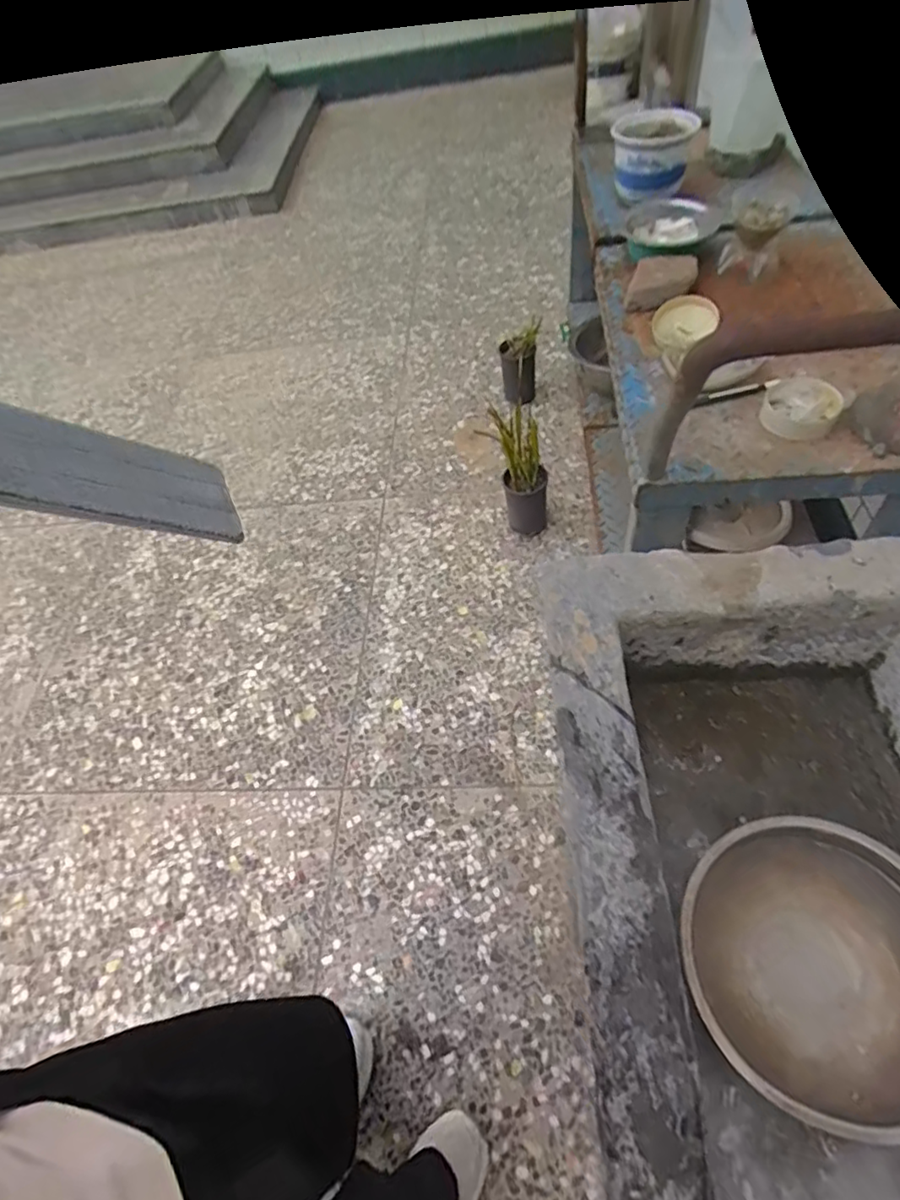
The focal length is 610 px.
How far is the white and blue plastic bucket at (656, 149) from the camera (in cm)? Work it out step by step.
Endpoints: (650, 108), (650, 198)
Physical size ≈ 17.4 cm
Apparent size = 198 - 108 = 90 px
Distance = focal length · physical size / apparent size = 610 · 17.4 / 90 = 117.9 cm
